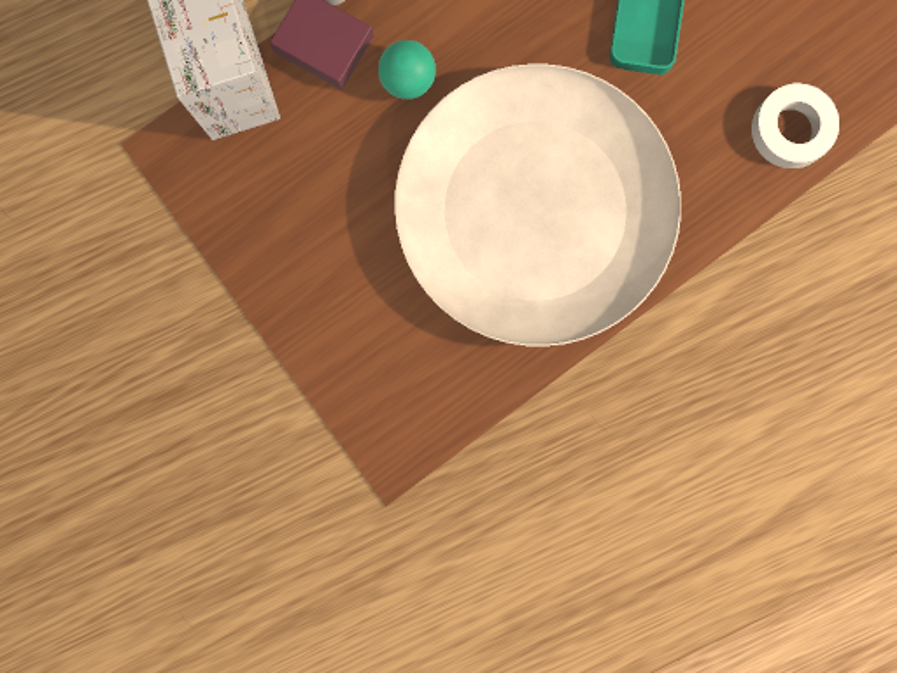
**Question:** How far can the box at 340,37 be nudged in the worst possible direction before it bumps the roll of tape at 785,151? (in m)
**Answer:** 0.296 meters

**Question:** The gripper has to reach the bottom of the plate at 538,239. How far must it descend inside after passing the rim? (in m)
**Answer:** 0.024 meters

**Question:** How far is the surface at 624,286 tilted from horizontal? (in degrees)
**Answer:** 28°

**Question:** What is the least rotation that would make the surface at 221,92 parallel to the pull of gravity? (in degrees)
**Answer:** 1°

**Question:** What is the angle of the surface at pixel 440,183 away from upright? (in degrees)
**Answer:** 70°

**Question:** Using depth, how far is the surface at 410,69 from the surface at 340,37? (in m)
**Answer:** 0.065 meters

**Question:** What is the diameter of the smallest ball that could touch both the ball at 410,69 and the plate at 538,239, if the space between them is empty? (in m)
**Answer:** 0.015 meters

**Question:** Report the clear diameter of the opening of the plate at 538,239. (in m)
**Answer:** 0.206 meters

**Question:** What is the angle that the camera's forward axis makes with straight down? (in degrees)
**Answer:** 5°

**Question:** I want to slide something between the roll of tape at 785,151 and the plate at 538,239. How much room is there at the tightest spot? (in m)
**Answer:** 0.071 meters

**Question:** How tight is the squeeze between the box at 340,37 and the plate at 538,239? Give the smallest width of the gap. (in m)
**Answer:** 0.070 meters

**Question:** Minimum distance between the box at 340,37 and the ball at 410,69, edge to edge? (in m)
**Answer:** 0.018 meters

